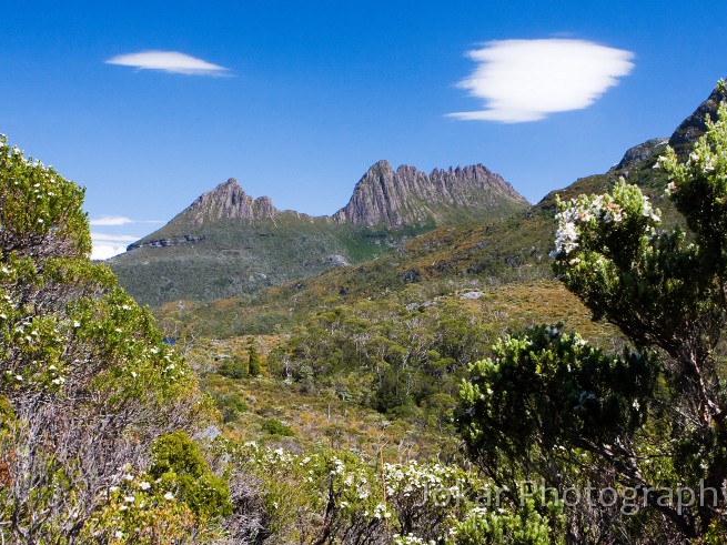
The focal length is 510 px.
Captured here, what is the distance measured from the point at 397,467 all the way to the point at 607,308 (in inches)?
313

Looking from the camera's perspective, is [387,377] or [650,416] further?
[387,377]

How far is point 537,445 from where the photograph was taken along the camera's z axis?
6894mm

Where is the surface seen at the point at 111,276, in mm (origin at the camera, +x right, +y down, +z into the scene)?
(-6468, 116, 13159)

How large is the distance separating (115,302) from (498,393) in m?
8.79

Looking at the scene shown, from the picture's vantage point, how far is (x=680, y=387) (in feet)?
20.3

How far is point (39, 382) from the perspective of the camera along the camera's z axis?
887cm

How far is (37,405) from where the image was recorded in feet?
28.9

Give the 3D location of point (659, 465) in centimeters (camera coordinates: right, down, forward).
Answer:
(413, 269, 717)

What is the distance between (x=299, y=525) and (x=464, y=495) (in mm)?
5451

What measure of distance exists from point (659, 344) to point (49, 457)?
25.4 feet

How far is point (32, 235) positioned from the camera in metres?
11.8

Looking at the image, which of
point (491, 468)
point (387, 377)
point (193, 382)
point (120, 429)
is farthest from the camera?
point (387, 377)

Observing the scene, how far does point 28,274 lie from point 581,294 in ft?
34.2

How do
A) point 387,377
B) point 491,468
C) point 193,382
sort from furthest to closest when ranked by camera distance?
point 387,377 > point 193,382 > point 491,468

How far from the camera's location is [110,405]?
392 inches

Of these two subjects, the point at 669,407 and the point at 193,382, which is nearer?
the point at 669,407

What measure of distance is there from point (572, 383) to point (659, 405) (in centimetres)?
115

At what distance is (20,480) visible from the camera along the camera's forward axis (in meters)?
5.60

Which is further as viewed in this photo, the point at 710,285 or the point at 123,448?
the point at 123,448

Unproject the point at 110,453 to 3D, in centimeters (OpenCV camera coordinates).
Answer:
(-435, 311, 881)

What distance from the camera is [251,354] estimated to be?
67388 millimetres

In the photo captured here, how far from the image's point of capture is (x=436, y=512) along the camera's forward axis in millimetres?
12153
